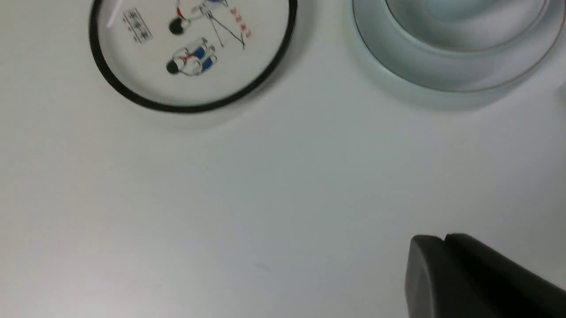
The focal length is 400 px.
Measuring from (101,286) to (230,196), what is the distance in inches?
5.25

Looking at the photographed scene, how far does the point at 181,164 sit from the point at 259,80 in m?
0.10

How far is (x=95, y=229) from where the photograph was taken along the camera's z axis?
35.2 cm

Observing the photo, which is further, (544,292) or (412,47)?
(412,47)

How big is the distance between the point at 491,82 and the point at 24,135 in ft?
1.37

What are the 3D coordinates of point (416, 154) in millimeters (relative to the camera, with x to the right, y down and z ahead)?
(112, -8, 338)

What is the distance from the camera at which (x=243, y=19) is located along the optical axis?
1.207ft

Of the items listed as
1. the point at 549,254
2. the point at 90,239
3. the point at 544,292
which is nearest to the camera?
the point at 544,292

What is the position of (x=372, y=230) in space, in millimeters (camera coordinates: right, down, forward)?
(73, 55, 329)

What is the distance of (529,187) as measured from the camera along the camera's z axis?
0.32m

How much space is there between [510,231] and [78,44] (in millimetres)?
420

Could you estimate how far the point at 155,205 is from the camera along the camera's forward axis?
35.1cm

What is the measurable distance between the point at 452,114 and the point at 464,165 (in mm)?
45

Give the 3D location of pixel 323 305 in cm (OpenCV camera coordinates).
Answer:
(3.1, 11.4, 32.2)

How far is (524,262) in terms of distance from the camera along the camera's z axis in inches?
12.35

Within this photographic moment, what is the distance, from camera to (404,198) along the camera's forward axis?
1.089 feet

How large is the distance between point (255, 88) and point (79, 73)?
0.18 meters

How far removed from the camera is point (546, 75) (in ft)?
1.12

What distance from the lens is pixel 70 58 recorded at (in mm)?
386

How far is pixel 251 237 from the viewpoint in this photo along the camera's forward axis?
33.8 centimetres

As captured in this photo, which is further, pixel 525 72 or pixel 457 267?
pixel 525 72

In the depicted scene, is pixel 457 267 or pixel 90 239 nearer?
pixel 457 267

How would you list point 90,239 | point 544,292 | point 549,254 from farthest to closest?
1. point 90,239
2. point 549,254
3. point 544,292
